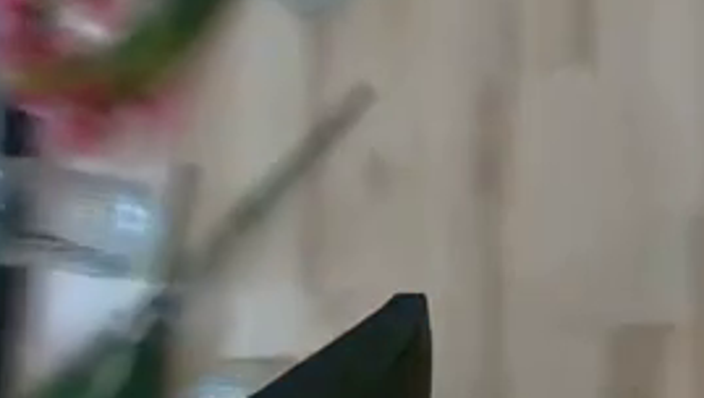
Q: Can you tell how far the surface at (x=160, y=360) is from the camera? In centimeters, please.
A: Approximately 53.1 centimeters.
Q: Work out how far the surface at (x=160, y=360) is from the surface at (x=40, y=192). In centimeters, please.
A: Approximately 11.7 centimeters.
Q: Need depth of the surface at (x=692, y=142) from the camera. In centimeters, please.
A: Approximately 38.1 centimeters.
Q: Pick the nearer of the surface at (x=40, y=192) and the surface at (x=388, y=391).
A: The surface at (x=388, y=391).
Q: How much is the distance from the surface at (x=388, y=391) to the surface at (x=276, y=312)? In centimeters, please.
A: Approximately 42.1 centimeters.
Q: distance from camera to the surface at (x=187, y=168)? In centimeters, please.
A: Approximately 55.4 centimeters.
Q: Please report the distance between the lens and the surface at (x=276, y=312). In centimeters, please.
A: Approximately 49.9 centimeters.
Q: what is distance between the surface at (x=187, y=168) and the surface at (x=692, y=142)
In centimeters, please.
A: Approximately 31.2 centimeters.
